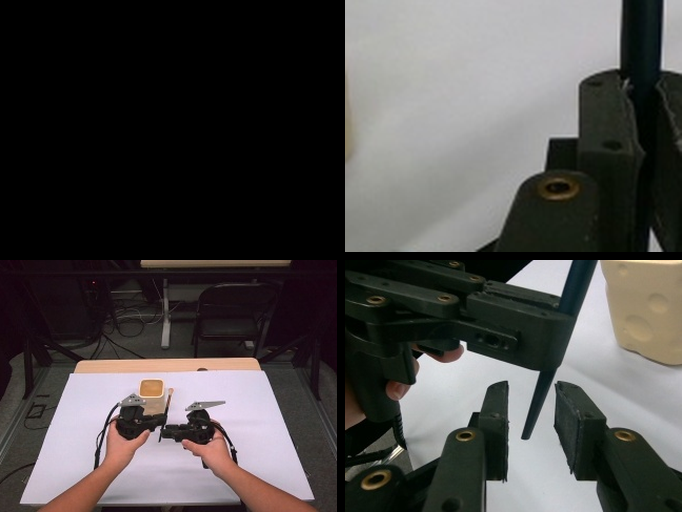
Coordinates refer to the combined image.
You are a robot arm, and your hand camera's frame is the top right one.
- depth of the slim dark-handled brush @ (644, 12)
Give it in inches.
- 3.3 inches
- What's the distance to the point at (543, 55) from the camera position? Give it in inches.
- 12.3 inches
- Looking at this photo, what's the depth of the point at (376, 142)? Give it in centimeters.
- 26.1 centimeters
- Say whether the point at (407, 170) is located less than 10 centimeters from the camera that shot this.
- no
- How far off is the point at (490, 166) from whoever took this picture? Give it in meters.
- 0.262 meters
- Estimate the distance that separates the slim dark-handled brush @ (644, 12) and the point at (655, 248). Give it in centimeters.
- 19.1 centimeters
